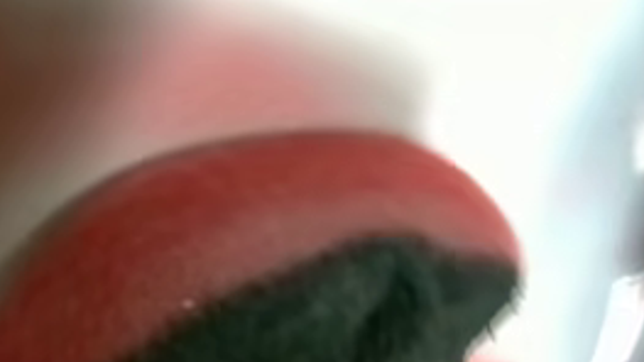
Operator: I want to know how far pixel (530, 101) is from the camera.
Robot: 9.6 cm
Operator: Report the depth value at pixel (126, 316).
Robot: 8.4 cm
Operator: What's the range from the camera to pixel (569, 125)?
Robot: 10.0 cm
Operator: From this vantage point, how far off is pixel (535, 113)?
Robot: 9.7 cm
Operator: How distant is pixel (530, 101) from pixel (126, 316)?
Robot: 5.3 cm
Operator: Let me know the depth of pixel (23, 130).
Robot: 7.5 cm
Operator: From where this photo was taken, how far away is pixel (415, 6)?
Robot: 8.5 cm
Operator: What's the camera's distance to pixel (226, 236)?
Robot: 8.6 cm
